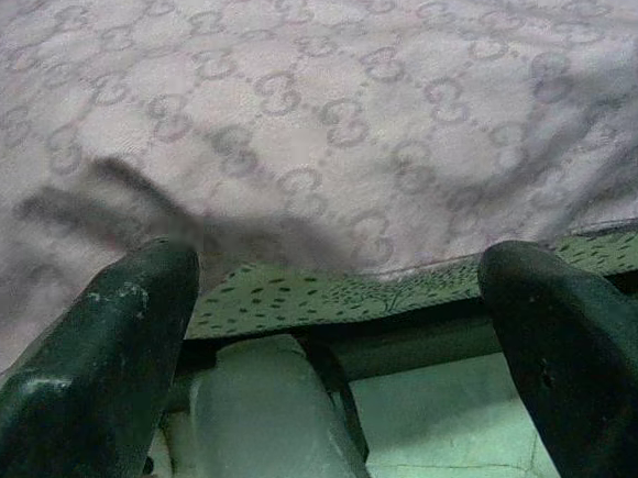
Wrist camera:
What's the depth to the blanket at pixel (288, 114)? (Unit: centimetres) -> Depth: 13.6 centimetres.
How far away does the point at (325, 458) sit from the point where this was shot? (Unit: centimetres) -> It's about 18.3 centimetres away.
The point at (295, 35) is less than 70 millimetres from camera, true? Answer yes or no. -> No.
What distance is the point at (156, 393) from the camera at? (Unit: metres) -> That's 0.076 metres.
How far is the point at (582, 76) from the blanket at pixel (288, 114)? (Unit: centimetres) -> Just about 9.9 centimetres.
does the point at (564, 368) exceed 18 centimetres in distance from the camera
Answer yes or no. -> No.
